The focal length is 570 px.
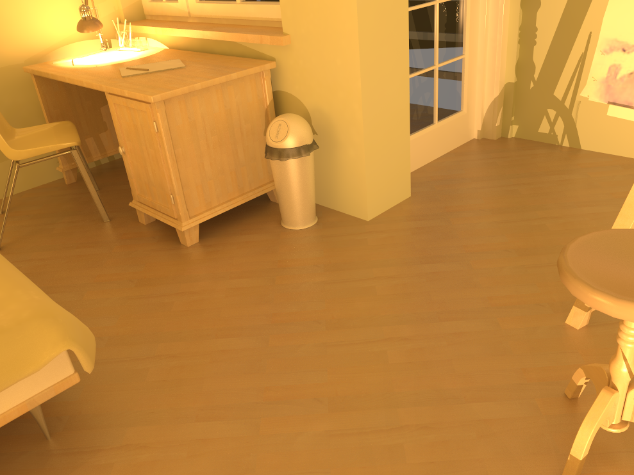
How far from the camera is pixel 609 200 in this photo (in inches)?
106

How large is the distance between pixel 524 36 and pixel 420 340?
2175mm

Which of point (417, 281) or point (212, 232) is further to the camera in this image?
point (212, 232)

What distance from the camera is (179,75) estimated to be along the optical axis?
2.59m

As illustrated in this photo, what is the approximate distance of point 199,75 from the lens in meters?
2.55

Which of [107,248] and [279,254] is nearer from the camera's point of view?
[279,254]

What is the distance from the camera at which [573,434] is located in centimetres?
153

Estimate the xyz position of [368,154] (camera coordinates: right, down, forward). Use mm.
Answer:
(233, -378, 2583)

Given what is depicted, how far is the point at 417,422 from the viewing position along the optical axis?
1.61 m

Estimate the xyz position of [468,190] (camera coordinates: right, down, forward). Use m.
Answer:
(0.78, -0.24, 2.93)

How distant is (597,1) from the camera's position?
2.92 metres

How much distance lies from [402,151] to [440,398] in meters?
1.41

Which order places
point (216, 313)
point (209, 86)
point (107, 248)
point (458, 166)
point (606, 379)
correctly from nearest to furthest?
point (606, 379), point (216, 313), point (209, 86), point (107, 248), point (458, 166)

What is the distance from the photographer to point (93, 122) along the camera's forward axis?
11.5ft

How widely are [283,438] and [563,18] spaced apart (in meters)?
2.69

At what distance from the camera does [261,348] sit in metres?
1.96

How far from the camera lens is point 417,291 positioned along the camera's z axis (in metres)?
2.18

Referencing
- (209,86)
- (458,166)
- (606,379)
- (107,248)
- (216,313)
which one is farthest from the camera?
(458,166)

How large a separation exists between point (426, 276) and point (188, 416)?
106 cm

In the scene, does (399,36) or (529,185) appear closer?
(399,36)

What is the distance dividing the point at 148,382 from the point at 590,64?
2.75 meters

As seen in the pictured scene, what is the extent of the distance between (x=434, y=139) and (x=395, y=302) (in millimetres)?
1463

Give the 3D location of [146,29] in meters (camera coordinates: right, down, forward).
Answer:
(-1.01, -1.23, 3.35)
